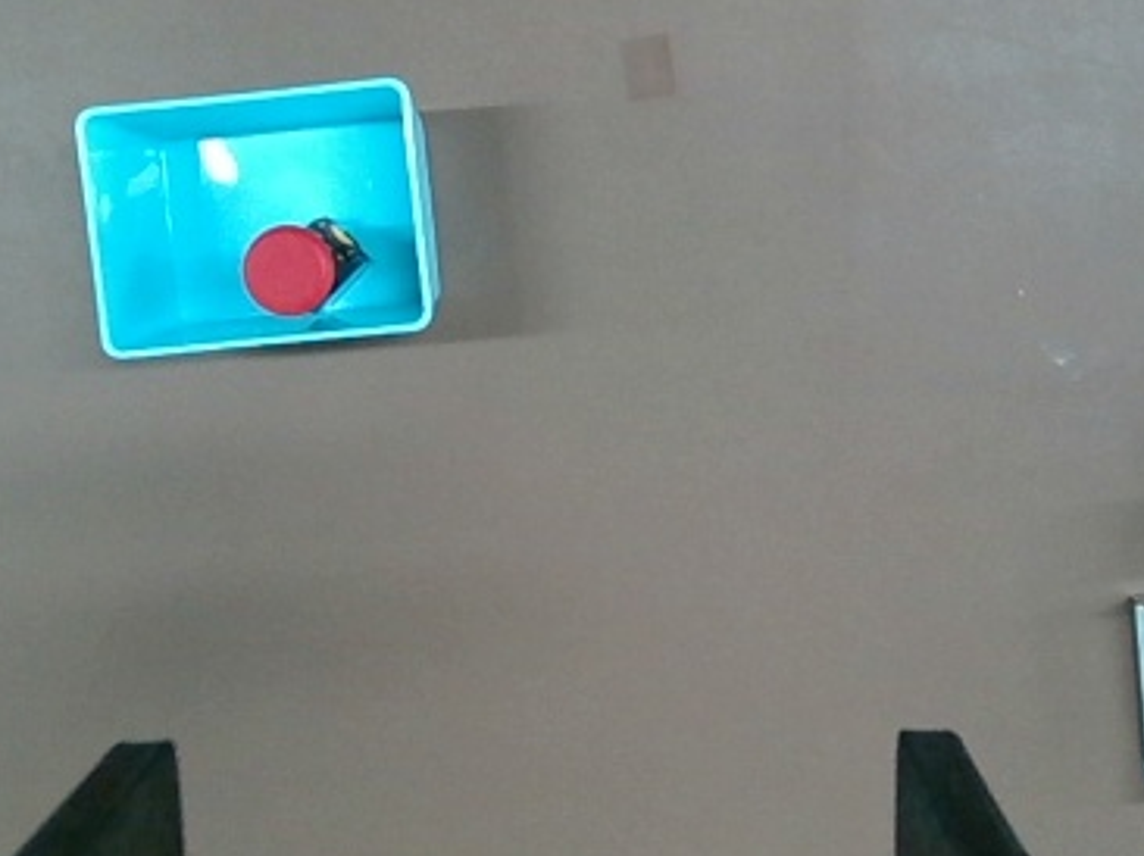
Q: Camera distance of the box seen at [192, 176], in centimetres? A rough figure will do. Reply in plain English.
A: The box seen at [192, 176] has a depth from the camera of 59 centimetres.
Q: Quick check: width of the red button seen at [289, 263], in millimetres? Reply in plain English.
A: The red button seen at [289, 263] has a width of 39 millimetres.
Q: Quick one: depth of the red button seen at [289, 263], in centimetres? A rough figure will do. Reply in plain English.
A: The z-distance from the camera to the red button seen at [289, 263] is 51 centimetres.
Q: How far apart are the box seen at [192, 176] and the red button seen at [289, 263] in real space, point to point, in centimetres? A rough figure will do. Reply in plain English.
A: Taking depth into account, the box seen at [192, 176] and the red button seen at [289, 263] are 11 centimetres apart.
